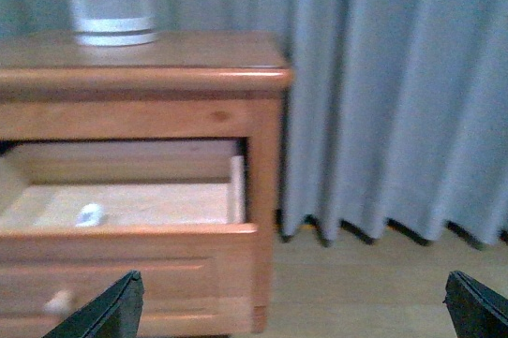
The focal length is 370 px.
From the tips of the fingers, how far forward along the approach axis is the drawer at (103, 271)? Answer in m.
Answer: around 0.218 meters
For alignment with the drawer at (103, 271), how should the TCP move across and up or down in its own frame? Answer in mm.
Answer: left 171 millimeters; down 185 millimeters
